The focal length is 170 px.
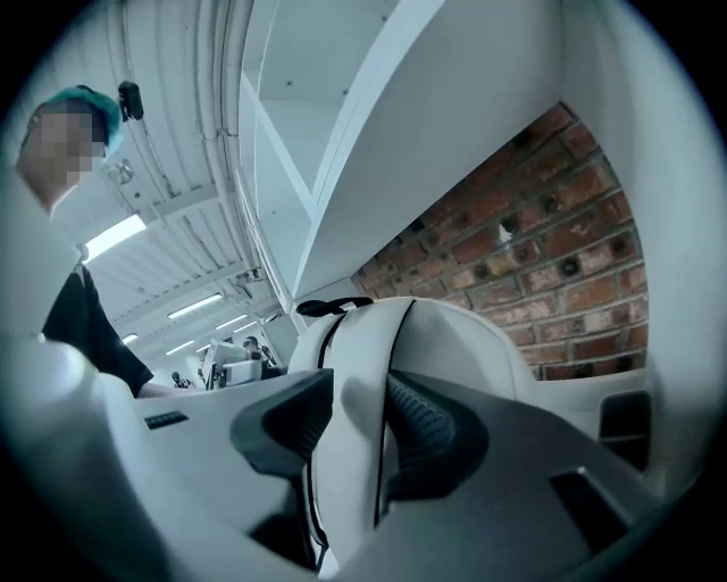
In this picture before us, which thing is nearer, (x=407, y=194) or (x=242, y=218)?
(x=407, y=194)

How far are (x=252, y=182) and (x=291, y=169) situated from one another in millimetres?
601

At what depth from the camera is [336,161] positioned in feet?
0.386

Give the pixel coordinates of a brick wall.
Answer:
(534, 251)

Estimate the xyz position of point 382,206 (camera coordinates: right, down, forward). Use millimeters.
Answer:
(28, -109, 217)

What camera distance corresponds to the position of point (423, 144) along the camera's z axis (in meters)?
0.125

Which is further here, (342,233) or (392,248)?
(392,248)

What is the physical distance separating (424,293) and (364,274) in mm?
284

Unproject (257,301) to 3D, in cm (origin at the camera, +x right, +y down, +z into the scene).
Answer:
(-245.7, 34.8, 367.9)

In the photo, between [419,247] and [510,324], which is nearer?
[510,324]

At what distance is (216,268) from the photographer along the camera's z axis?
2.703 meters

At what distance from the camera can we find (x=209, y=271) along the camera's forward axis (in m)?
2.605

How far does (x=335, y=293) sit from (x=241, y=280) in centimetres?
353.7

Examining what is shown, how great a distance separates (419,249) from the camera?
447 mm

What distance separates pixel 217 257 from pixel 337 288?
3098 mm

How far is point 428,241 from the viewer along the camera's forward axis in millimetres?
414

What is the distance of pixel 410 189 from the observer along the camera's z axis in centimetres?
20.6

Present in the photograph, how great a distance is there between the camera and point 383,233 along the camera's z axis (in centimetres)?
34.6
